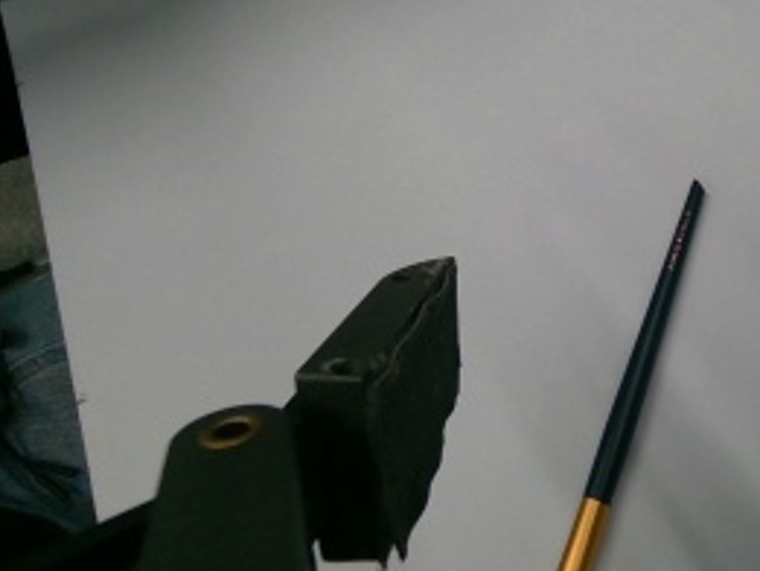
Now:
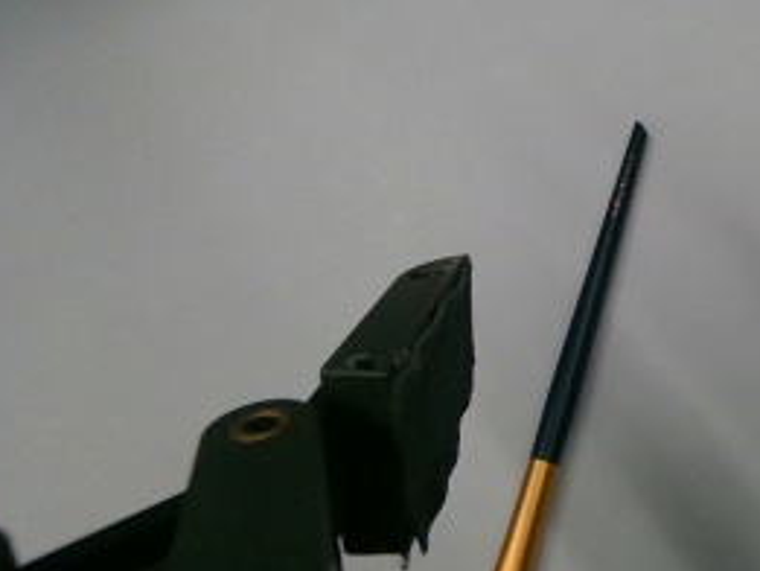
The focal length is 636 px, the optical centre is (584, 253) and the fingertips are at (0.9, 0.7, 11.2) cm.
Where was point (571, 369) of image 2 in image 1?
[625, 411]
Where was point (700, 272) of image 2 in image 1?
[753, 325]
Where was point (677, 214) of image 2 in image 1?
[732, 268]
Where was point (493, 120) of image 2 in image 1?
[560, 174]
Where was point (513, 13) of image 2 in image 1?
[584, 75]
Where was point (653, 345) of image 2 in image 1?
[706, 392]
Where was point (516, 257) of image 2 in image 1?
[577, 304]
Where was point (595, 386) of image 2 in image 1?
[648, 429]
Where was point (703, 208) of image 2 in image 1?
[758, 264]
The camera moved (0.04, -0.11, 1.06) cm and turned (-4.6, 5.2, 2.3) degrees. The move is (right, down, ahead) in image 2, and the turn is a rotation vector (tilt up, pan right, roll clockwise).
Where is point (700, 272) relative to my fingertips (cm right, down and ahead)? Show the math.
In image 1: (753, 325)
Lens distortion: small
Without the rotation = (753, 325) rotated by (4.6, -5.2, -2.3) degrees = (693, 267)
Parallax in x = 693 - 700 = -7 px, too small to triangulate
Depth ≈ 17.9 cm
Right of the camera = (x - centre x) * depth / focal length = (700 - 584) * 17.9 / 636 = 3.3 cm
Down from the camera = (y - centre y) * depth / focal length = (272 - 253) * 17.9 / 636 = 0.5 cm
Offset = (right, down, depth) - fingertips = (3.3, 0.5, 17.9) - (0.9, 0.7, 11.2) = (2.4, -0.2, 6.7) cm
Would the fingertips close on that exact spot? no
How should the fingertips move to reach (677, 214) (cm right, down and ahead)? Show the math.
In image 1: (732, 268)
Lens distortion: small
Without the rotation = (732, 268) rotated by (4.6, -5.2, -2.3) degrees = (672, 212)
Parallax in x = 672 - 677 = -5 px, too small to triangulate
Depth ≈ 18.9 cm
Right of the camera = (x - centre x) * depth / focal length = (677 - 584) * 18.9 / 636 = 2.8 cm
Down from the camera = (y - centre y) * depth / focal length = (214 - 253) * 18.9 / 636 = -1.2 cm
Offset = (right, down, depth) - fingertips = (2.8, -1.2, 18.9) - (0.9, 0.7, 11.2) = (1.9, -1.9, 7.7) cm
Would the fingertips close on that exact spot? no
